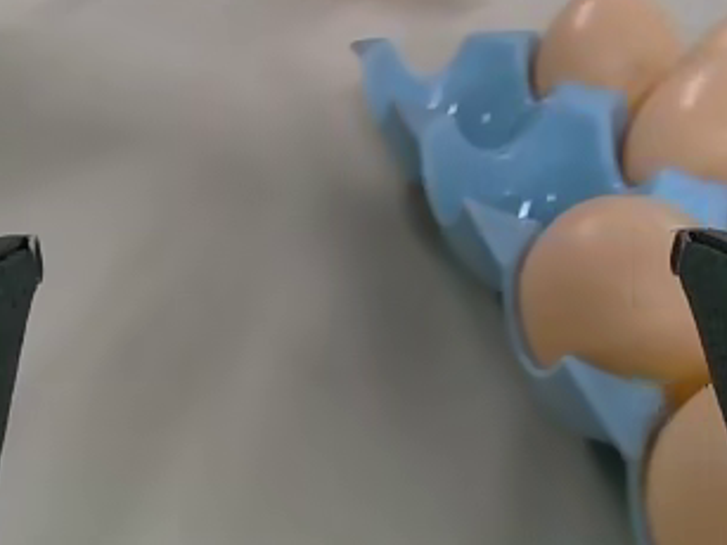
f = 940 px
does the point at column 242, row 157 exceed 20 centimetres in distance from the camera yes
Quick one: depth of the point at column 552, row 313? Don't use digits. eighteen centimetres
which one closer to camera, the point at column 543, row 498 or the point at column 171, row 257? the point at column 543, row 498
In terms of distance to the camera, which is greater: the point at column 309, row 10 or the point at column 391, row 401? the point at column 309, row 10
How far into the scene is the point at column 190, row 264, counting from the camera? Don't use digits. twenty-three centimetres
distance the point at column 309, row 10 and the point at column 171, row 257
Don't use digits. sixteen centimetres
